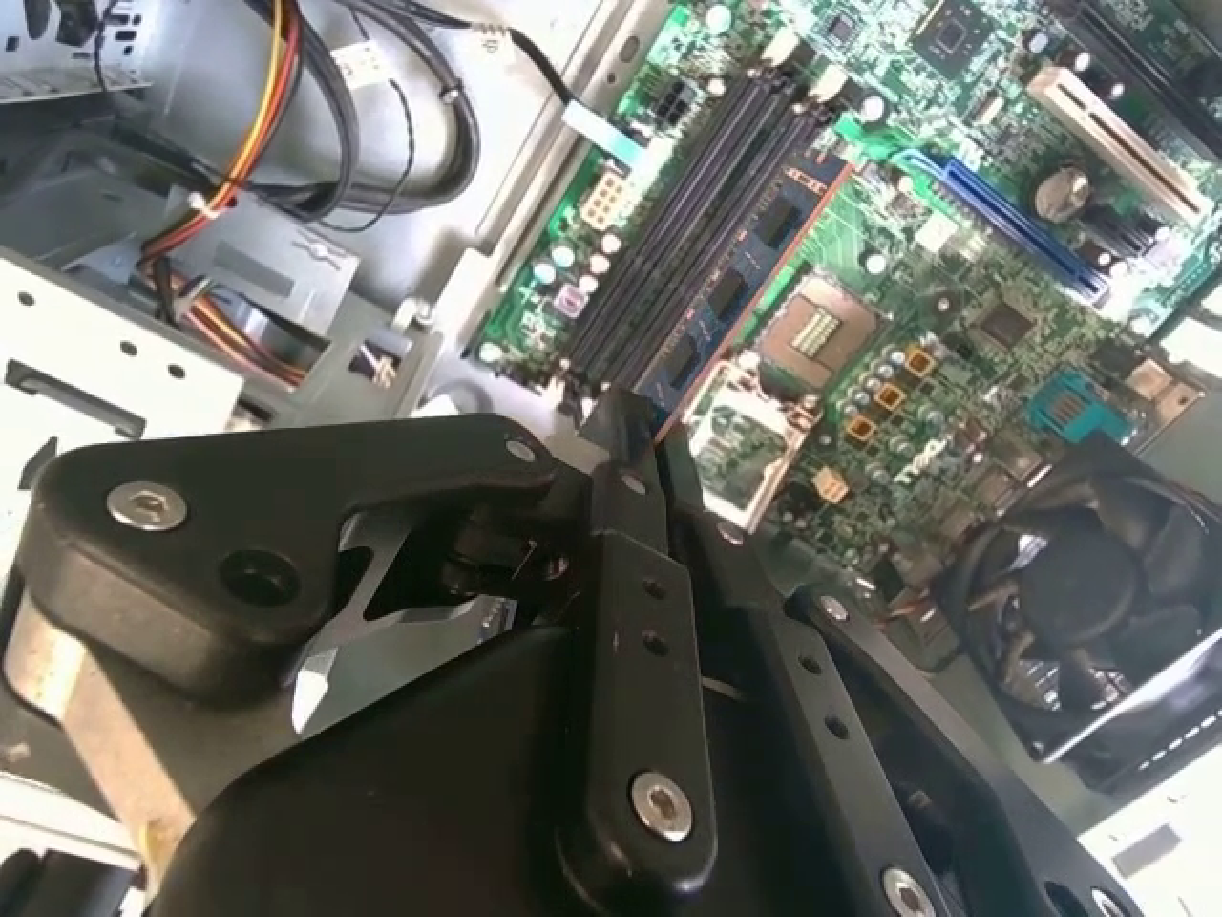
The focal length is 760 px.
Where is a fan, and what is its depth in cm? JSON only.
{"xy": [1079, 593], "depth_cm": 26.5}
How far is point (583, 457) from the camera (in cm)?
12.8
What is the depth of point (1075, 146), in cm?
28.4
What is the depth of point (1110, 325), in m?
0.32
